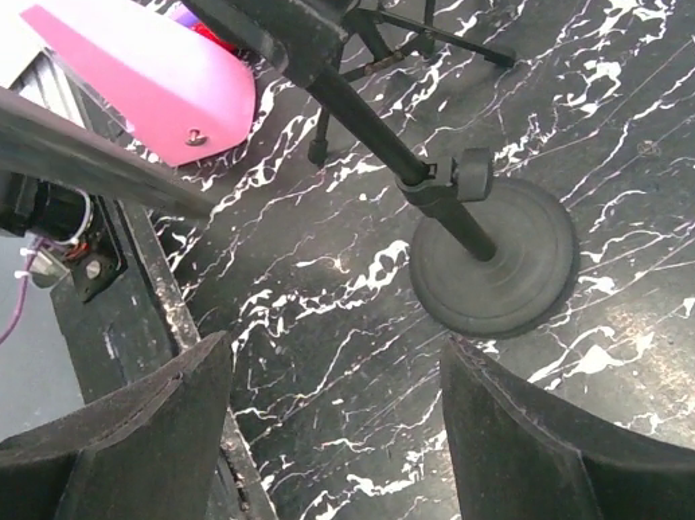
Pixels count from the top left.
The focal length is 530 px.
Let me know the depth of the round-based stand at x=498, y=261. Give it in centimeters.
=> 35.1 cm
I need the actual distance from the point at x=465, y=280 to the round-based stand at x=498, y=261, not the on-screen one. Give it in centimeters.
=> 2.4 cm
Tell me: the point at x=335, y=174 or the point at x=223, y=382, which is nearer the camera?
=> the point at x=223, y=382
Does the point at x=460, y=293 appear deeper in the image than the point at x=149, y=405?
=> yes
